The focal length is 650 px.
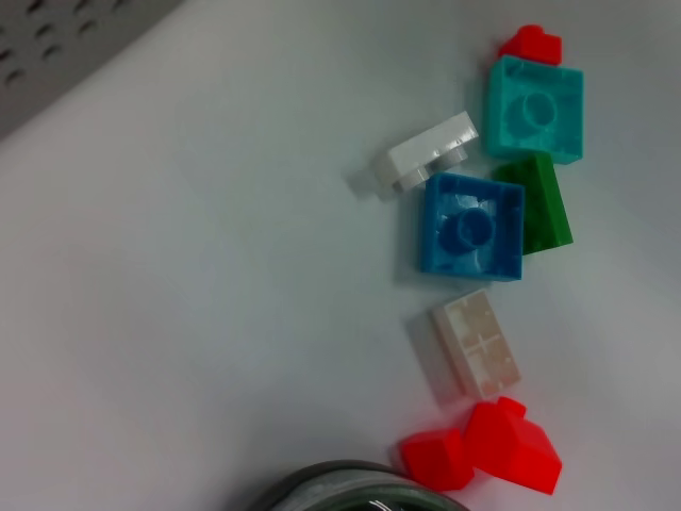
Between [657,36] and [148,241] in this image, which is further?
[657,36]

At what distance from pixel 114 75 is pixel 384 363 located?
118mm

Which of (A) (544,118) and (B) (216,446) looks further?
(A) (544,118)

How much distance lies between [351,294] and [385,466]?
0.05 meters

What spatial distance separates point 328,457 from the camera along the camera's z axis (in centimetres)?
19.5

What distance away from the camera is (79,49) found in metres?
0.16

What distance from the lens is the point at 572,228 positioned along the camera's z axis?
9.01 inches

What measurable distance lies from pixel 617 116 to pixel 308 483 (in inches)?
6.70

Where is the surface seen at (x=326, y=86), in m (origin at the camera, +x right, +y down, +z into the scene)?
(-0.002, -0.056, 0.209)

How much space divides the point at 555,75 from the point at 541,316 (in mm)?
83

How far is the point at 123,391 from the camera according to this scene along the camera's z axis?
180mm

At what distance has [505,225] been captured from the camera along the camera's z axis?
0.696ft

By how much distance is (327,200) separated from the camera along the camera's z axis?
20.4 centimetres

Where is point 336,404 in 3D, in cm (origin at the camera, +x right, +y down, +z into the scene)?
(0.1, 4.4, 19.7)

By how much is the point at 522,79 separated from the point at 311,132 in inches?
3.02

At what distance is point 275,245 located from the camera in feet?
0.65

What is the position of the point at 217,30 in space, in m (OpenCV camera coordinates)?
(-0.036, -0.071, 0.201)

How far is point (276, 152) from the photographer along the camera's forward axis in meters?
0.20

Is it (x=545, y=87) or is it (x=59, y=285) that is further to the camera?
(x=545, y=87)

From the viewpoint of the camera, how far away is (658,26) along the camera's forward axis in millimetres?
250

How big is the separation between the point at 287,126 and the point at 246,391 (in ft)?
0.27
